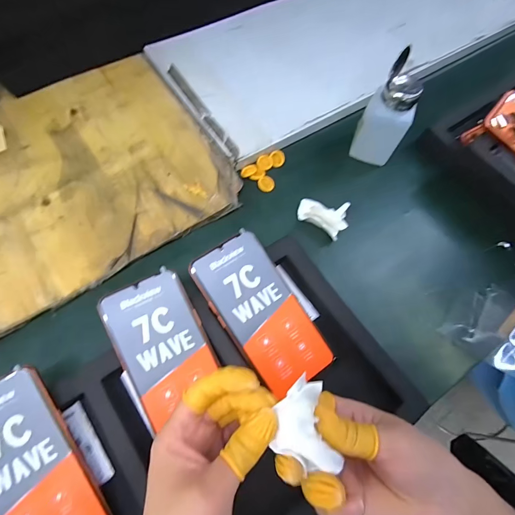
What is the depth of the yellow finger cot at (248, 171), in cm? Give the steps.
Opposite edges: (240, 175), (256, 165)
Physical span: about 2.4 cm
Span in the image = sqrt((256 - 240)^2 + (175 - 165)^2) = 19 px
Focal length: about 310 px
Depth = focal length * physical span / span in the image = 310 * 2.4 / 19 = 39.2 cm
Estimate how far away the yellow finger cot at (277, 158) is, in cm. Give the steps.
Opposite edges: (277, 150), (277, 168)
Physical span: about 2.4 cm
Span in the image = 168 - 150 = 18 px
Depth = focal length * physical span / span in the image = 310 * 2.4 / 18 = 41.3 cm
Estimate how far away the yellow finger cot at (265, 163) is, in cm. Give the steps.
Opposite edges: (256, 162), (272, 163)
Physical span: about 2.2 cm
Span in the image = sqrt((272 - 256)^2 + (163 - 162)^2) = 16 px
Depth = focal length * physical span / span in the image = 310 * 2.2 / 16 = 42.6 cm
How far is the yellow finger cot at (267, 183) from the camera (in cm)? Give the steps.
Opposite edges: (257, 184), (275, 184)
Physical span: about 2.3 cm
Span in the image = 275 - 257 = 18 px
Depth = focal length * physical span / span in the image = 310 * 2.3 / 18 = 39.6 cm
